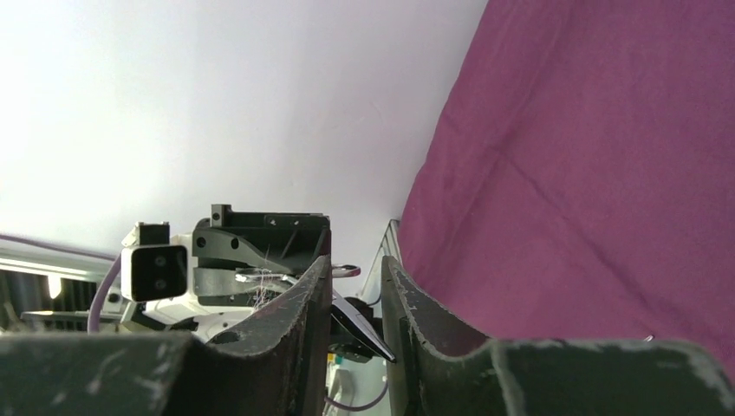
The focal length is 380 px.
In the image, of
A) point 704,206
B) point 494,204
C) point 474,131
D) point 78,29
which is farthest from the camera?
point 78,29

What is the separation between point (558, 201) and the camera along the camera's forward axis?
361 mm

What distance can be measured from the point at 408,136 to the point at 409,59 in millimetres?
149

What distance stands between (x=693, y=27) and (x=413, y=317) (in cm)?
32.6

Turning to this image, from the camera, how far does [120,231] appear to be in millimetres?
828

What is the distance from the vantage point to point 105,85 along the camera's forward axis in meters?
0.667

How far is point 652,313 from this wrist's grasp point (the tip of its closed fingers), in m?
0.229

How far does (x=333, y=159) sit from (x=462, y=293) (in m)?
0.406

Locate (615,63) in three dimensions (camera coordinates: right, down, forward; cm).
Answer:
(21.9, -13.0, 32.7)

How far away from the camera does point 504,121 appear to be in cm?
48.3

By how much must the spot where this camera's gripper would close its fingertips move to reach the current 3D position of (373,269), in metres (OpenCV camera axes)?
(0.017, 0.124, 0.779)

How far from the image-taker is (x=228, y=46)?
2.144 feet

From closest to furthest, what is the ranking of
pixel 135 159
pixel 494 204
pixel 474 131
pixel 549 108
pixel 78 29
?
pixel 549 108, pixel 494 204, pixel 474 131, pixel 78 29, pixel 135 159

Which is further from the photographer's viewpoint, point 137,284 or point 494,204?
point 494,204

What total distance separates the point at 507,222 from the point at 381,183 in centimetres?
41.2

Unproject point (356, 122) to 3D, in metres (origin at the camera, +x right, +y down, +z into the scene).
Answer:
(-0.022, -0.174, 0.742)

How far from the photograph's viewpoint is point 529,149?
1.389ft

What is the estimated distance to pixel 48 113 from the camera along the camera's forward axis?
2.239ft

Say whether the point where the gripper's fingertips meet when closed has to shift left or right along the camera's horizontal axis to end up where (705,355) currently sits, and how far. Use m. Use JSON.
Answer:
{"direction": "right", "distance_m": 0.034}

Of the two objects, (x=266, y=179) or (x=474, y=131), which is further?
(x=266, y=179)

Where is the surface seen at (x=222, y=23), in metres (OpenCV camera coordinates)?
(-0.249, -0.319, 0.635)

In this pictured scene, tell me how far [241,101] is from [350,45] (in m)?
0.229

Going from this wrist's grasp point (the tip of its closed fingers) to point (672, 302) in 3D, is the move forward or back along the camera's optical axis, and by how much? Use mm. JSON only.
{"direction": "forward", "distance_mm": 93}

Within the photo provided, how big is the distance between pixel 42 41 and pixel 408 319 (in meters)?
0.832

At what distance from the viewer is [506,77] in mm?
498

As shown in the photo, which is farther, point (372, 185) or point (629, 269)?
point (372, 185)

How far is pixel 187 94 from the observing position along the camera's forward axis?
689 millimetres
